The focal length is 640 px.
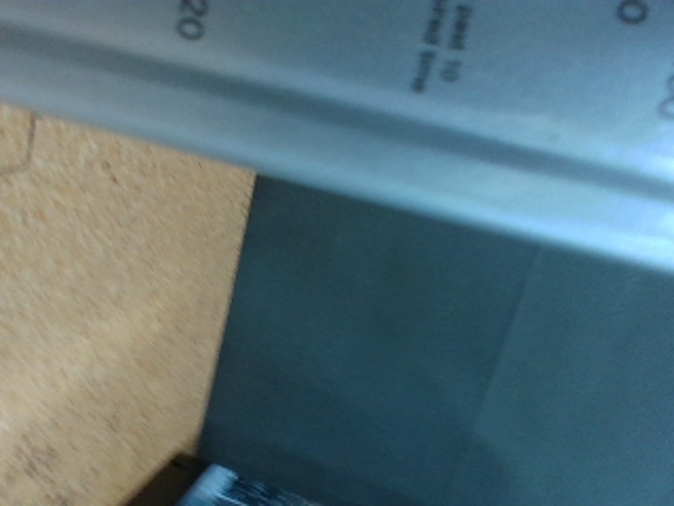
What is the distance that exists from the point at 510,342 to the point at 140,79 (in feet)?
1.254

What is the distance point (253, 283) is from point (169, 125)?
0.392 meters

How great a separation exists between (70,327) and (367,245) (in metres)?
0.206

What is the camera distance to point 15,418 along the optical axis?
0.839ft

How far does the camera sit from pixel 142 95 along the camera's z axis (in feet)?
0.218

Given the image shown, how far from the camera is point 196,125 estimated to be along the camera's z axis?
0.066m

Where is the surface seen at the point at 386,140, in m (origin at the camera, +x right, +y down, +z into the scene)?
(0.004, -0.011, 0.064)

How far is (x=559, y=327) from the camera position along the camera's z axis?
40.8 centimetres

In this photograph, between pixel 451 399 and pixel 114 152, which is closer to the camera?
pixel 114 152

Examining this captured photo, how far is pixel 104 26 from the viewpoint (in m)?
0.065

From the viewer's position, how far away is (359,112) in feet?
0.210

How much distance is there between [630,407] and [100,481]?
319 millimetres

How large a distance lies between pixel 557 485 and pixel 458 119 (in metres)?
0.430

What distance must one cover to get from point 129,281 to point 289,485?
25.0 centimetres

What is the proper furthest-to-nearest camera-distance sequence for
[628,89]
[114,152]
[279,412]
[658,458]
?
[279,412]
[658,458]
[114,152]
[628,89]

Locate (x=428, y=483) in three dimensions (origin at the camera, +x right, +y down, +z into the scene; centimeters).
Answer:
(5.8, 16.6, 46.1)

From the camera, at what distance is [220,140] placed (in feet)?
0.218

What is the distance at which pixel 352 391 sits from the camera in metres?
0.457

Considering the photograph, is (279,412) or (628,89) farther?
(279,412)

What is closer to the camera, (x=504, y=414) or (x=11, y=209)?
(x=11, y=209)

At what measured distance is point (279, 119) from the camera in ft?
0.213

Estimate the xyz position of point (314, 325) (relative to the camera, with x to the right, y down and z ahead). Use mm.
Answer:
(-23, 53, 451)

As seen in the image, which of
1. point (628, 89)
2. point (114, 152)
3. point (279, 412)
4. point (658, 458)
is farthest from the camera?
point (279, 412)
